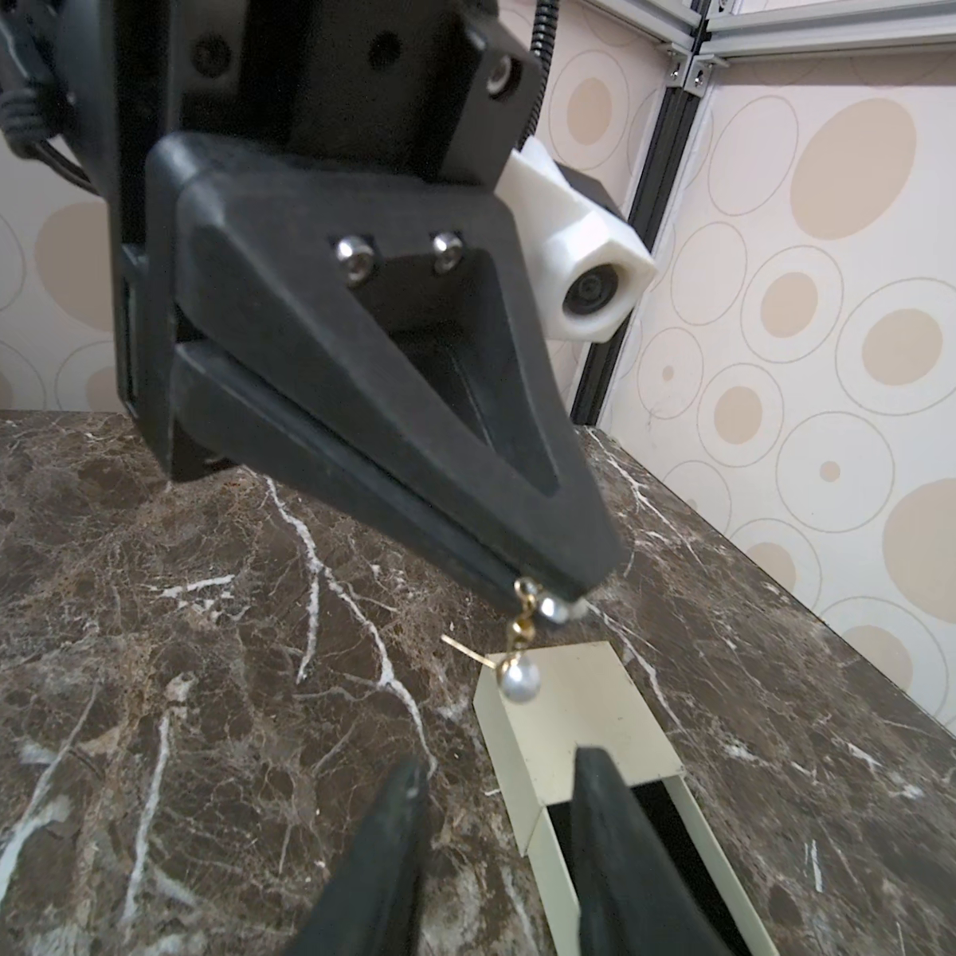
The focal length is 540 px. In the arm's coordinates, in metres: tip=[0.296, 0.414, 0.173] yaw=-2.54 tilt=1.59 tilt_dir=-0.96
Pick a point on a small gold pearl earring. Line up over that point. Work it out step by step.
Small gold pearl earring: pixel (519, 679)
Where the gripper would land: below the image
Offset right in the image ≈ -0.002 m
Offset up in the image ≈ 0.005 m
Image right, in the arm's axes = (cos(yaw), sin(yaw)) = (cos(-2.54), sin(-2.54)) = (-0.824, -0.566)
Image up, in the arm's axes = (-sin(yaw), cos(yaw)) = (0.566, -0.824)
Move = offset right × image right + offset up × image up = -0.002 × (-0.824, -0.566) + 0.005 × (0.566, -0.824) = (0.004, -0.003) m
Target = tip + move = (0.296, 0.414) + (0.004, -0.003) = (0.300, 0.411) m
Distance to move = √(0.004² + (-0.003)²) = 0.005 m
Lined up before moving (within 0.02 m)? 0.005 < 0.02, so yes
